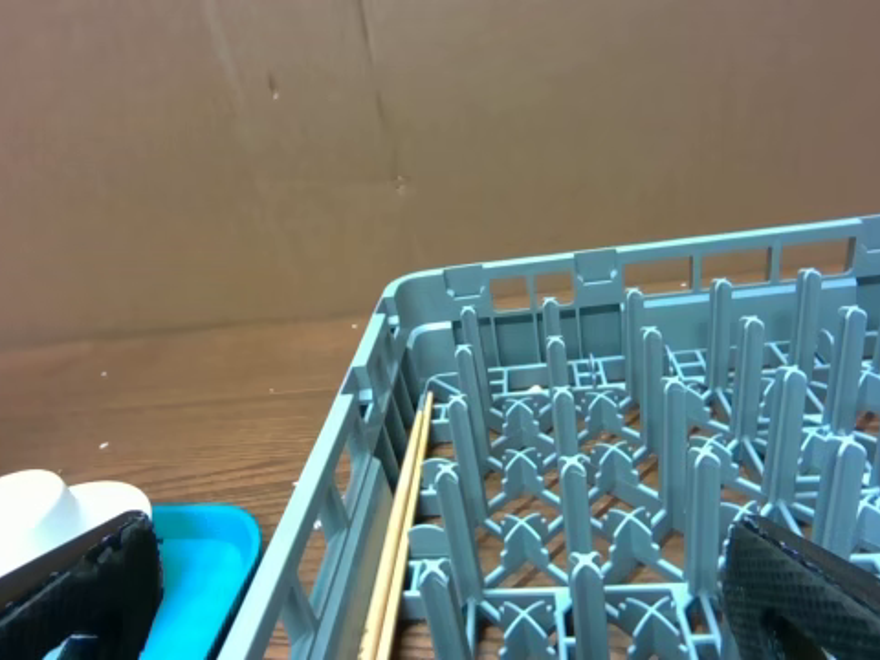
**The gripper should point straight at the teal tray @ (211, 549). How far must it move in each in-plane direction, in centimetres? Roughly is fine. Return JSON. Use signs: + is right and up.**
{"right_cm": -14, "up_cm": -21}

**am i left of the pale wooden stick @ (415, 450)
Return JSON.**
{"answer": false}

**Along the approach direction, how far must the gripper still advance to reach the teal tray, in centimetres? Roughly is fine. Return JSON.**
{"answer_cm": 20}

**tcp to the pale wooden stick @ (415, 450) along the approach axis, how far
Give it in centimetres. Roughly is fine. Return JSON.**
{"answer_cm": 23}

